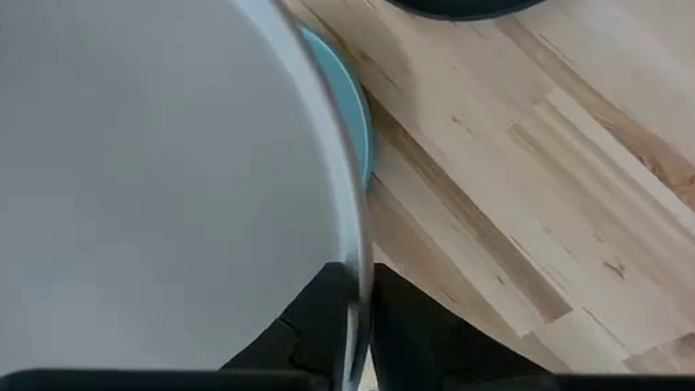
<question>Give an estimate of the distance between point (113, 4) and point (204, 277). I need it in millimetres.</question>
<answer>around 78 millimeters</answer>
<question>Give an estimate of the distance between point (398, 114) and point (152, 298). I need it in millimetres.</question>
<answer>around 230 millimeters</answer>
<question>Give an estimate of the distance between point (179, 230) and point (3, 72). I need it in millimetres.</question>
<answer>around 76 millimeters</answer>
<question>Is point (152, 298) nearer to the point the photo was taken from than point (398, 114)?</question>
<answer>yes</answer>
